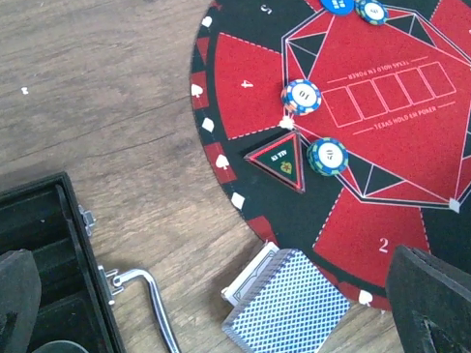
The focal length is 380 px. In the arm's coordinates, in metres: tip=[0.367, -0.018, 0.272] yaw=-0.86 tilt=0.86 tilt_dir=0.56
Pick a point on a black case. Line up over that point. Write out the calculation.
Black case: at (36, 217)
Going straight down, the gripper lands at: (163, 293)
Error right in the picture ≈ -0.111 m
Error up in the picture ≈ 0.060 m
Picture right, in the arm's axes = (cos(yaw), sin(yaw)) = (cos(-0.86), sin(-0.86)) = (0.652, -0.758)
Picture up, in the arm's axes = (-sin(yaw), cos(yaw)) = (0.758, 0.652)
Move = error right × picture right + error up × picture up = -0.111 × (0.652, -0.758) + 0.060 × (0.758, 0.652) = (-0.027, 0.123) m
Target = tip + move = (0.367, -0.018) + (-0.027, 0.123) = (0.340, 0.105) m
Distance to move = √((-0.027)² + 0.123²) = 0.126 m
Lined up already (within 0.02 m)? 0.126 ≥ 0.02, so no
